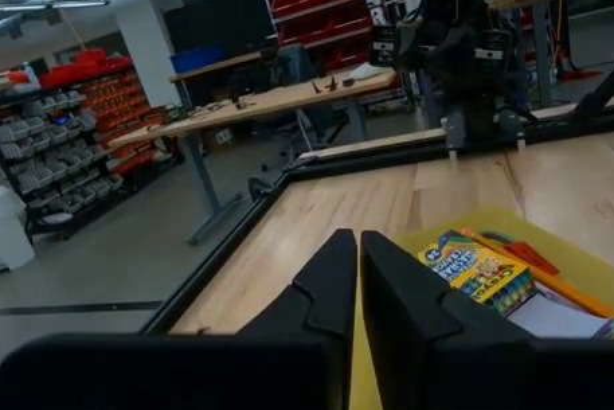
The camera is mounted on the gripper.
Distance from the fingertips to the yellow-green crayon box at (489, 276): 29.1 cm.
